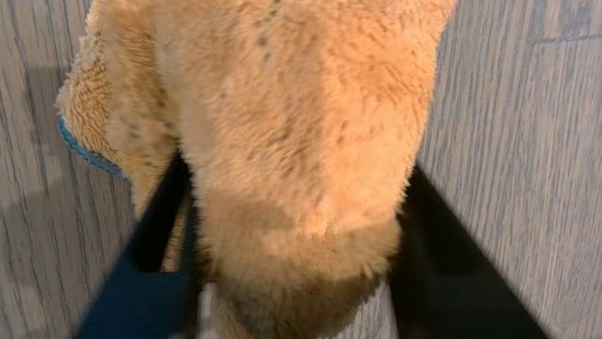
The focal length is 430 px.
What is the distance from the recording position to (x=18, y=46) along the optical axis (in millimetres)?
120

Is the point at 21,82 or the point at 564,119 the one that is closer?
the point at 21,82

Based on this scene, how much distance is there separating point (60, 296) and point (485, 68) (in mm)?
193

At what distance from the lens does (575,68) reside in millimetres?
206

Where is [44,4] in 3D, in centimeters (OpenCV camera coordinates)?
(-7.8, -5.0, 11.9)

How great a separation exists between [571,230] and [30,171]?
0.841 ft

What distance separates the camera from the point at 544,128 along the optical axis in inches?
8.32

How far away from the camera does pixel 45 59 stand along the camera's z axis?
124 millimetres

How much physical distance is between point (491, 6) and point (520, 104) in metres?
0.048

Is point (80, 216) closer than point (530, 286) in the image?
Yes

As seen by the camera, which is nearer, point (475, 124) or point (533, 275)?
point (475, 124)

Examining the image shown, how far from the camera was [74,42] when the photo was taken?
126mm

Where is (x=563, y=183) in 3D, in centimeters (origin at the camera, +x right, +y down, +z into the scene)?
(13.0, 0.7, 22.7)

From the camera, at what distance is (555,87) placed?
0.205 metres

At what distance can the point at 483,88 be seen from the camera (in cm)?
19.1

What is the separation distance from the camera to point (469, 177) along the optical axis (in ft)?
0.671
